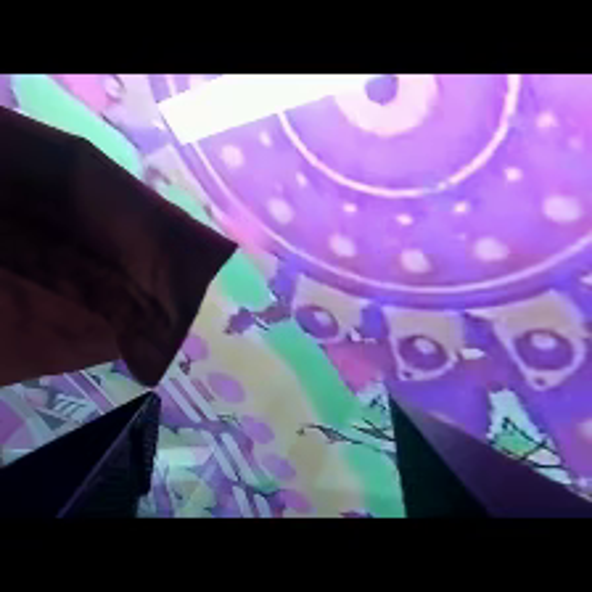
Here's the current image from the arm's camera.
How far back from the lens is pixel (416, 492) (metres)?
0.146 metres.
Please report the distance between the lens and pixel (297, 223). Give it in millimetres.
192 millimetres.
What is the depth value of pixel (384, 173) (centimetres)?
16.8 centimetres.
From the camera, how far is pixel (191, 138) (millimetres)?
189 millimetres.
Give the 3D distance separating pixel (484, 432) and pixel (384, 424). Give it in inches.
1.5 inches.
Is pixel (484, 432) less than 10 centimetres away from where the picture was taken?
Nope.
